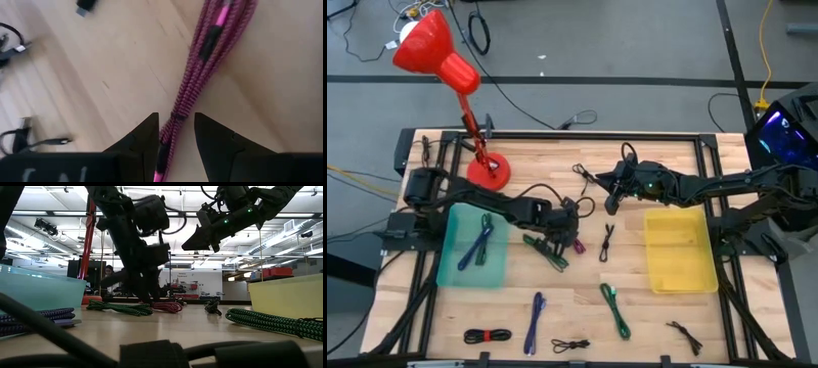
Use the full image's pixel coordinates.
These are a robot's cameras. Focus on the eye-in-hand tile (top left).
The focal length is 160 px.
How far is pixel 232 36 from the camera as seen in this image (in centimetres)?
9.9

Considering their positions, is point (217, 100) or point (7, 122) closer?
point (217, 100)

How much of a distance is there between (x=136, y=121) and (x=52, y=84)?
11.1 centimetres

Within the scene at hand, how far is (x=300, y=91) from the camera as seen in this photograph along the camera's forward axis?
0.091m

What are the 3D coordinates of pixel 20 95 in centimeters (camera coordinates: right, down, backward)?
(-18.0, 0.4, -20.3)

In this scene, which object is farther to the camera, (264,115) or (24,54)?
(24,54)

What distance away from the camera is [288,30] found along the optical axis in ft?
0.295

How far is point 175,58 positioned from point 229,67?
3.7cm

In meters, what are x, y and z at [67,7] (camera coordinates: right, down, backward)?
(-0.092, -0.081, -0.156)

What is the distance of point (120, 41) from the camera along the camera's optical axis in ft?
0.443

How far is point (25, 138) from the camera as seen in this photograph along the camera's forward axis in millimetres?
196

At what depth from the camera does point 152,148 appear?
0.252 feet

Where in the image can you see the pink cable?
[202,56]

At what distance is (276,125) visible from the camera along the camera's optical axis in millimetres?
97

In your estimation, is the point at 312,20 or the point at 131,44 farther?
the point at 131,44

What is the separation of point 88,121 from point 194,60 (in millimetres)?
118

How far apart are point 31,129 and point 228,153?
234mm

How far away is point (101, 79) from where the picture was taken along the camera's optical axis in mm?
147
